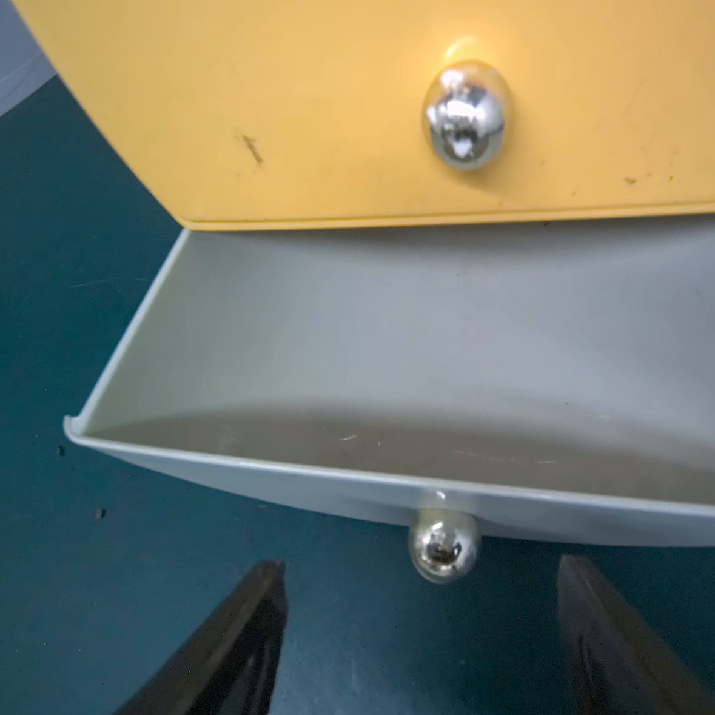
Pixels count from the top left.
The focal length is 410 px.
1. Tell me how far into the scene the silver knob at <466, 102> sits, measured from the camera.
3.8 inches.
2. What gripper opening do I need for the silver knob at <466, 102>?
0.8 inches.
